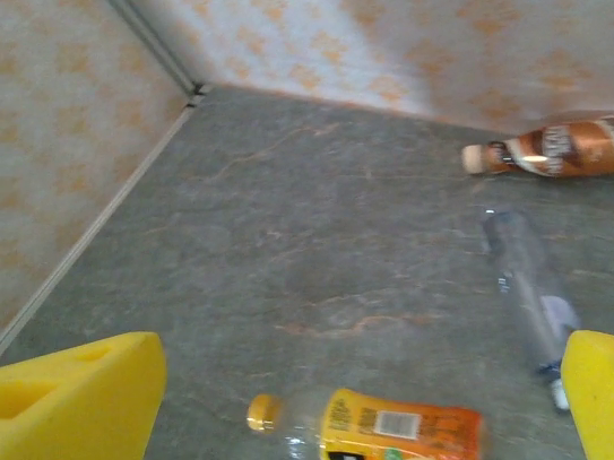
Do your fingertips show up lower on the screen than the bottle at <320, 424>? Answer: no
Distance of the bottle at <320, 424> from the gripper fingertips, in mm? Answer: 311
